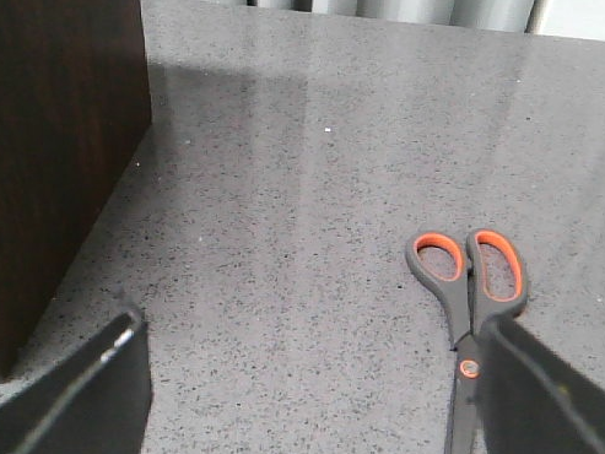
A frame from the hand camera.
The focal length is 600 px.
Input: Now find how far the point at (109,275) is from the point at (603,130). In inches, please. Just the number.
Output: 17.1
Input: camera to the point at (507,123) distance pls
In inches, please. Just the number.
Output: 21.0
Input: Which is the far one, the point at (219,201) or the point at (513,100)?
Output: point at (513,100)
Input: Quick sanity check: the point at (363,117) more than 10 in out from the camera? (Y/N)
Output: Y
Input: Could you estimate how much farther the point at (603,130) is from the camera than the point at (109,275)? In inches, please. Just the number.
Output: 6.2
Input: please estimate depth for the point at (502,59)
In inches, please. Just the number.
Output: 24.6
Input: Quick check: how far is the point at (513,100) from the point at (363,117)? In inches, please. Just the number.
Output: 6.1
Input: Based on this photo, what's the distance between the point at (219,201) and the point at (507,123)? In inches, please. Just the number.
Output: 10.8
